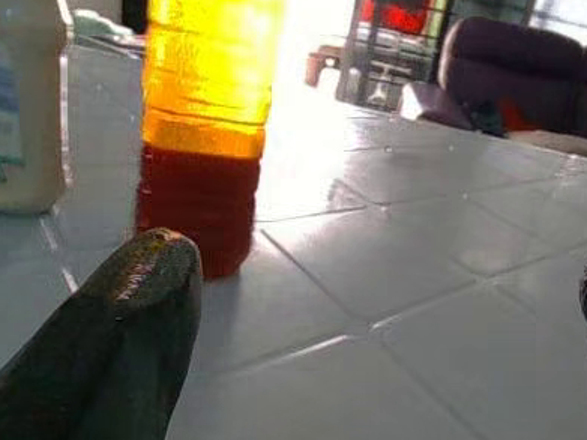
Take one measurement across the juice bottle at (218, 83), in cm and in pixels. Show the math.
Physical size ≈ 5.3 cm
Edge pixels: (143, 79), (272, 86)
Size in the image = √((272 - 143)² + (86 - 79)²) = 129 px
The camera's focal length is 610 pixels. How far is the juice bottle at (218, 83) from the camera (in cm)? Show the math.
Depth = focal length × physical size / size in the image = 610 × 5.3 / 129 = 25.1 cm
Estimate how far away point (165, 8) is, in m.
0.239
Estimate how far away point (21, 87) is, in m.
0.271
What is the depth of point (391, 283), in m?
0.314
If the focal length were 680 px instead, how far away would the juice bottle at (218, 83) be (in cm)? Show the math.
Depth = focal length × physical size / size in the image = 680 × 5.3 / 129 = 27.9 cm
